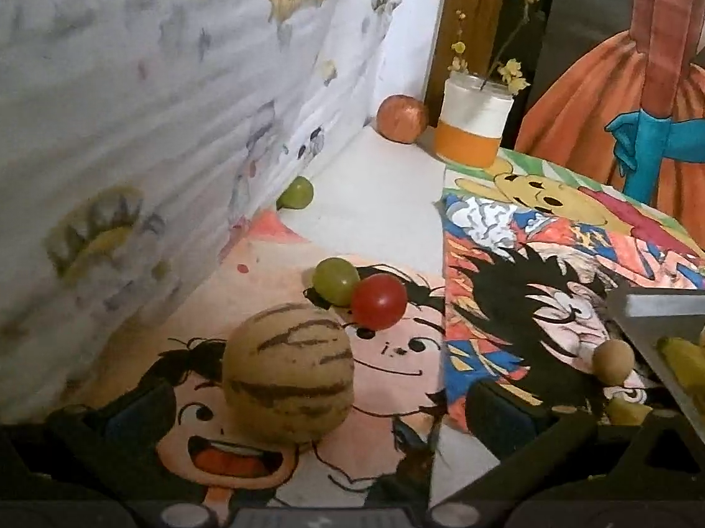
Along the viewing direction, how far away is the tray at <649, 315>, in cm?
29.4 centimetres

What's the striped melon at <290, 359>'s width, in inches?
1.8 inches

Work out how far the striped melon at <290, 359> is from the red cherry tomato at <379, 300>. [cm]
9.2 centimetres

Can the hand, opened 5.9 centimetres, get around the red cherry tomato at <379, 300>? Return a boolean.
true

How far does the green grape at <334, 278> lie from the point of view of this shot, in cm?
24.4 centimetres

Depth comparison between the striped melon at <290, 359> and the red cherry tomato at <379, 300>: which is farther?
the red cherry tomato

